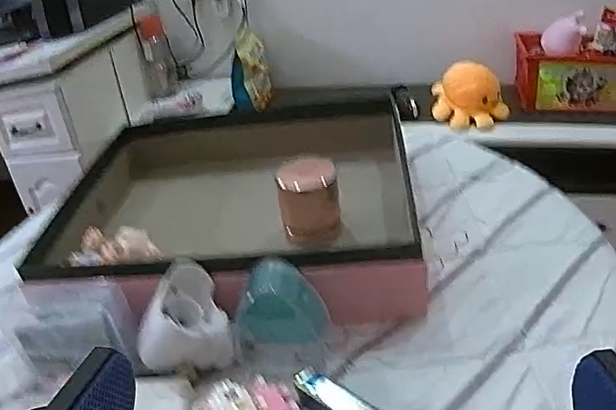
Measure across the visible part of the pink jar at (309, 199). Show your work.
True size ≈ 4.4 cm
Endpoints: (279, 204), (339, 196)
Apparent size = √((339 - 279)² + (204 - 196)²) = 61 px
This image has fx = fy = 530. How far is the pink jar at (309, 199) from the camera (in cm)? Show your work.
Distance from the camera = focal length · true size / apparent size = 530 · 4.4 / 61 = 38.2 cm
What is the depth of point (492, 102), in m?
1.25
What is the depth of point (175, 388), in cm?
27.0
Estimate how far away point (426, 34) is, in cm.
145.2
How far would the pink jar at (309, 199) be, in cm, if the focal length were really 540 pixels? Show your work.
Distance from the camera = focal length · true size / apparent size = 540 · 4.4 / 61 = 39.0 cm
